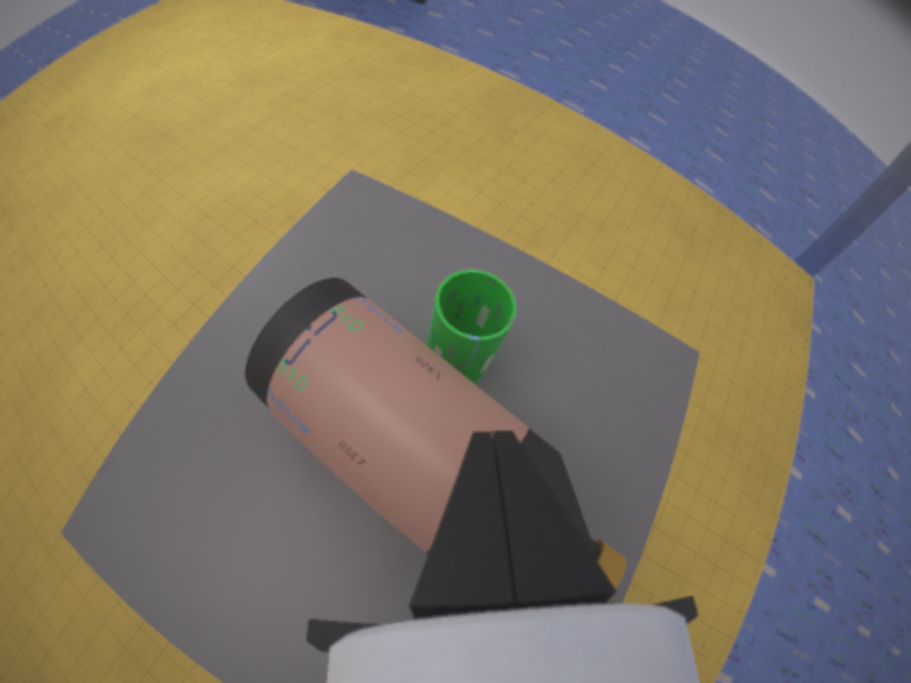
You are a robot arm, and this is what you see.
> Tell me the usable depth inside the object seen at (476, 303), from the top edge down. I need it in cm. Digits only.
5.4
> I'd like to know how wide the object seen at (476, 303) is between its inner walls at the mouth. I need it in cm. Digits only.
3.2
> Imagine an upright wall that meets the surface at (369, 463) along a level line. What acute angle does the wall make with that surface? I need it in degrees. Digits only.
45
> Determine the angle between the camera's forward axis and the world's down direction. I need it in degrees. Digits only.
28
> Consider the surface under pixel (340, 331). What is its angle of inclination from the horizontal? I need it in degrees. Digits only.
8
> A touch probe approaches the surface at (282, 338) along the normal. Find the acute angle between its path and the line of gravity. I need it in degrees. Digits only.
23
